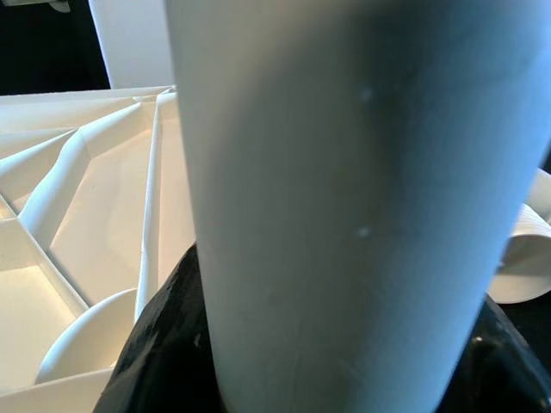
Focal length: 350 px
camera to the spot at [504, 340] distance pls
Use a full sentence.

The spot at [504, 340] appears at a camera distance of 6.0 cm.

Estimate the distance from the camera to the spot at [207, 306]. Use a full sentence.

Relative to the camera, the spot at [207, 306] sits at a depth of 6.1 cm.

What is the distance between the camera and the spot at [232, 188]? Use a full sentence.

As far as I can tell, the spot at [232, 188] is 5.2 cm from the camera.

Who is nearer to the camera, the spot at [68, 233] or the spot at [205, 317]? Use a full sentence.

Of the spot at [205, 317] and the spot at [68, 233], the one nearer the lens is the spot at [205, 317].

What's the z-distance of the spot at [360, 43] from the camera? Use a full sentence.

From where the picture was taken, the spot at [360, 43] is about 4.1 cm away.

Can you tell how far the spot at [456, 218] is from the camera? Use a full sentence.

The spot at [456, 218] lies at roughly 5.0 cm from the camera.

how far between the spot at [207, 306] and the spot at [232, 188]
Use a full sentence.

The 3D distance between the spot at [207, 306] and the spot at [232, 188] comes to 2.3 cm.

